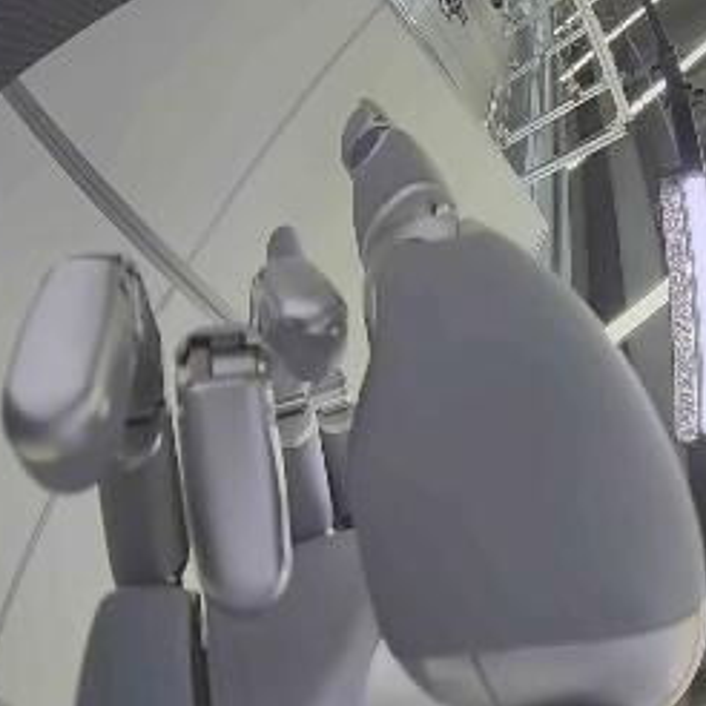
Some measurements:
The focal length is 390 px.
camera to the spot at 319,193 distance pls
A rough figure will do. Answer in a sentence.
The depth of the spot at 319,193 is 1109 millimetres.

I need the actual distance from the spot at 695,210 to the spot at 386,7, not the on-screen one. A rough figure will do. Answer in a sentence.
distance from the spot at 695,210 to the spot at 386,7 is roughly 1086 millimetres

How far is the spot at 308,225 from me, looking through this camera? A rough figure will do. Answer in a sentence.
The spot at 308,225 lies at roughly 1106 millimetres from the camera.

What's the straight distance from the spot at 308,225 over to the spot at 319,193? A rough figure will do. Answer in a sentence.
The distance separating the spot at 308,225 and the spot at 319,193 is roughly 85 millimetres.

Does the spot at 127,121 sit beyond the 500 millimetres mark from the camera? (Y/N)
Y

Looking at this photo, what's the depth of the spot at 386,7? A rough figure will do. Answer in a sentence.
From where the picture was taken, the spot at 386,7 is about 1080 millimetres away.

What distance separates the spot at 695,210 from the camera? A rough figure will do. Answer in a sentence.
The spot at 695,210 has a depth from the camera of 447 millimetres.

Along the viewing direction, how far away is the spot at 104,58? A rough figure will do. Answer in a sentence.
The range from the camera to the spot at 104,58 is 758 millimetres.

